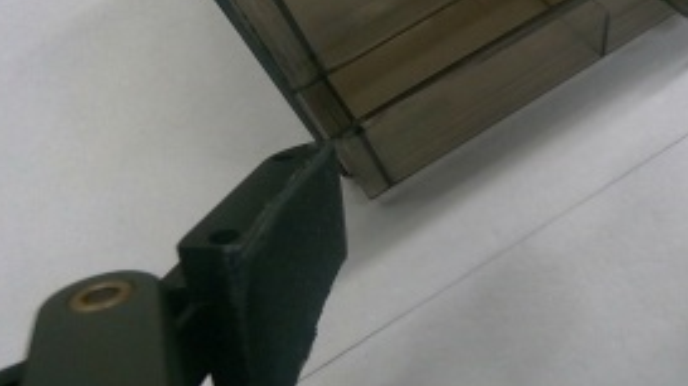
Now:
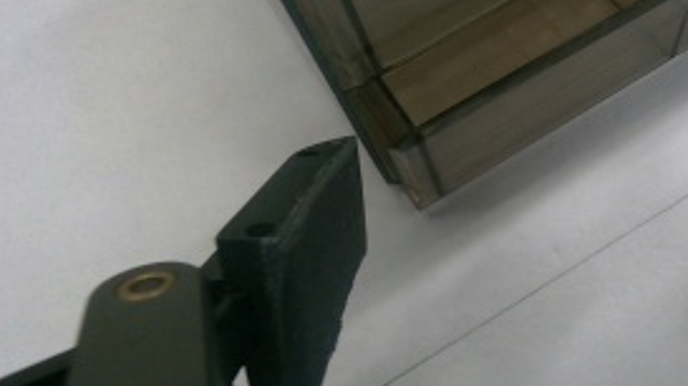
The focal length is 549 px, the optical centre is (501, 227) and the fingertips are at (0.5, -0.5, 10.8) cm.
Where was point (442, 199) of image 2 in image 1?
[392, 188]
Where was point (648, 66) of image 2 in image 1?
[582, 64]
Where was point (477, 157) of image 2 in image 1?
[421, 148]
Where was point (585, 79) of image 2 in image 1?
[518, 76]
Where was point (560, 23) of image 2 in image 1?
[492, 24]
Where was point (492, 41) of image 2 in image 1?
[428, 43]
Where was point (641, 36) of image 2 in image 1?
[573, 35]
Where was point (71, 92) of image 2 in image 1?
[63, 103]
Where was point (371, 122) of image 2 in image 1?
[317, 117]
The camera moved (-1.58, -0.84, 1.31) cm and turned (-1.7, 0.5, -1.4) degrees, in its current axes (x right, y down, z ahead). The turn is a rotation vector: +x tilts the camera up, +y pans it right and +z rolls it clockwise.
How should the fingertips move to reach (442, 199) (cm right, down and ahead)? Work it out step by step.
In image 1: (392, 188)
Lens distortion: small
Corrected for the turn = (392, 188) rotated by (1.7, -0.5, 1.4) degrees = (388, 169)
Shift in x = 388 - 442 = -54 px
Pixels from centre = 388 - 501 = -113 px
Depth = (focal length * move right - pixels from centre * move ahead) / shift = (549 * (-1.58) - (-113) * 1.31) / (-54) = (-867.42 - (-148.03)) / (-54) = -719.39 / (-54) = 13.3 cm
Right of the camera = (x - centre x) * depth / focal length = (442 - 501) * 13.3 / 549 = -1.4 cm
Down from the camera = (y - centre y) * depth / focal length = (199 - 227) * 13.3 / 549 = -0.7 cm
From the fingertips = (right, down, depth) - fingertips = (-1.4, -0.7, 13.3) - (0.5, -0.5, 10.8) = (-1.9, -0.2, 2.5) cm
If I closed now, would that point be between the fingertips? no
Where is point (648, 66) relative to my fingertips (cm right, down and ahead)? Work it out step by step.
In image 1: (582, 64)
Lens distortion: small
Corrected for the turn = (582, 64) rotated by (1.7, -0.5, 1.4) degrees = (582, 48)
Shift in x = 582 - 648 = -66 px
Pixels from centre = 582 - 501 = 81 px
Depth = (focal length * move right - pixels from centre * move ahead) / shift = (549 * (-1.58) - 81 * 1.31) / (-66) = (-867.42 - 106.11) / (-66) = -973.53 / (-66) = 14.8 cm
Right of the camera = (x - centre x) * depth / focal length = (648 - 501) * 14.8 / 549 = 4.0 cm
Down from the camera = (y - centre y) * depth / focal length = (66 - 227) * 14.8 / 549 = -4.3 cm
From the fingertips = (right, down, depth) - fingertips = (4.0, -4.3, 14.8) - (0.5, -0.5, 10.8) = (3.5, -3.8, 4.0) cm
If I closed now, would that point be between the fingertips? no
